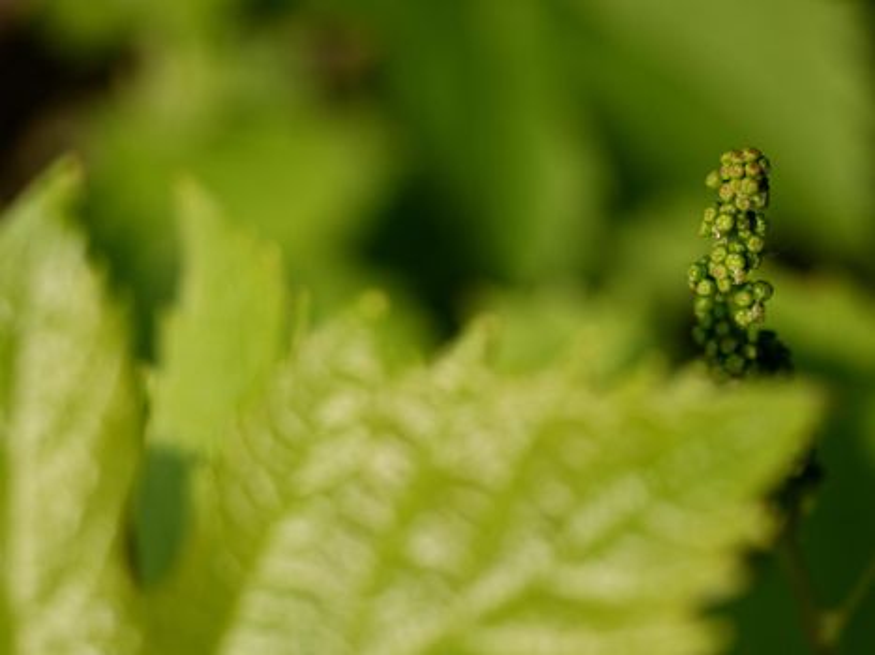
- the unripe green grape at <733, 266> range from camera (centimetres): 32.9
